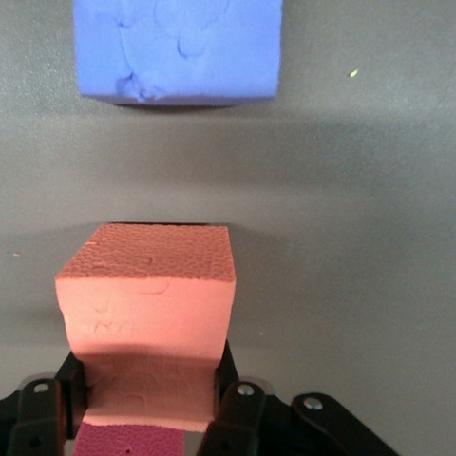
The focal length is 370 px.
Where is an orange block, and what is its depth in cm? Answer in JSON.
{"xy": [146, 290], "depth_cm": 12.1}
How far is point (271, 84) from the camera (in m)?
0.11
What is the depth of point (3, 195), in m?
0.18
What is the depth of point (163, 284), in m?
0.12
